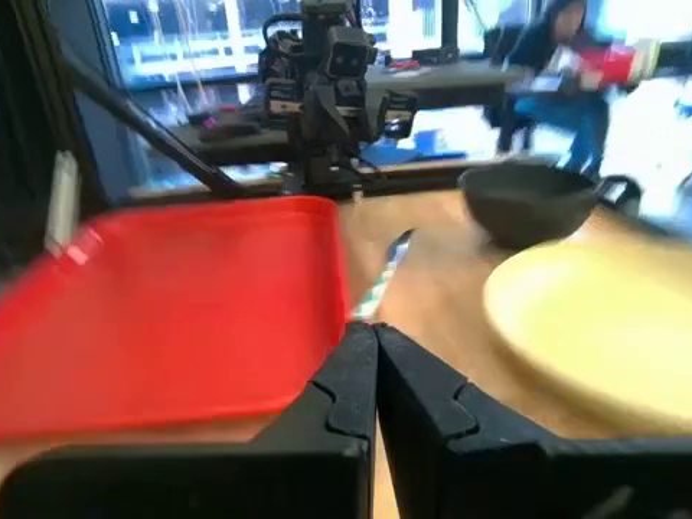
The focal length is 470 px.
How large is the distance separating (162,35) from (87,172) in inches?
101.37

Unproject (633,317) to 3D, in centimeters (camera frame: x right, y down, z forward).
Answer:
(24.1, 4.9, 39.6)

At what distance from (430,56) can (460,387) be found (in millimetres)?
1404

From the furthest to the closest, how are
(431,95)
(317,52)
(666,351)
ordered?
1. (431,95)
2. (317,52)
3. (666,351)

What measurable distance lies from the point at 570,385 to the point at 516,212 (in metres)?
0.220

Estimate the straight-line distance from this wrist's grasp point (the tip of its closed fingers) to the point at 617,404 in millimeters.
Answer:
247

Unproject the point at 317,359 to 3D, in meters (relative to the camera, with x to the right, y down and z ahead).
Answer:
(-0.022, 0.079, 0.368)

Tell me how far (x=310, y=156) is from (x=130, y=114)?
0.278 metres

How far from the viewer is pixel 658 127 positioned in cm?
355.3

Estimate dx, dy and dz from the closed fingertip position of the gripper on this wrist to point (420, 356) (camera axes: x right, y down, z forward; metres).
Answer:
(0.006, -0.001, -0.023)

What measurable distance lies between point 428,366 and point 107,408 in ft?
1.058

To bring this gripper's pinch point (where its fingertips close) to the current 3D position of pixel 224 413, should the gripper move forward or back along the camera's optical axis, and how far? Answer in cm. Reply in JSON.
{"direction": "forward", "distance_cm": 19.3}

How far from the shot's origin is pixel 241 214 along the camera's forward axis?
676 mm

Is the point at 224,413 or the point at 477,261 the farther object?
the point at 477,261

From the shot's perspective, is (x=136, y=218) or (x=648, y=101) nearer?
(x=136, y=218)

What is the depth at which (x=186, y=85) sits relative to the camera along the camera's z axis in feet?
8.934

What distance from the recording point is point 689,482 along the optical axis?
0.037 metres

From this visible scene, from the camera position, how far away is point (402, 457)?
79 millimetres

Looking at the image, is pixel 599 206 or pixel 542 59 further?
pixel 542 59

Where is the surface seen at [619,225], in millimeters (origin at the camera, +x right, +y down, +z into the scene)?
(332, -41, 577)

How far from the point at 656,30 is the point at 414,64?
2098 mm

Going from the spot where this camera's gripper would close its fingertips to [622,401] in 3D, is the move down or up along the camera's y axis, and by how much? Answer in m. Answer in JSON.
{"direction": "down", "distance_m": 0.068}

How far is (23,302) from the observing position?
0.474 m

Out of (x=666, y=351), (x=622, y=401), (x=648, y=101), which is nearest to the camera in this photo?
(x=622, y=401)

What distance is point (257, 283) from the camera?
49.2 centimetres

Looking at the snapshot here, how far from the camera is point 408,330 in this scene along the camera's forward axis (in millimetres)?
399

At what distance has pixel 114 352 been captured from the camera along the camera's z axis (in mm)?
393
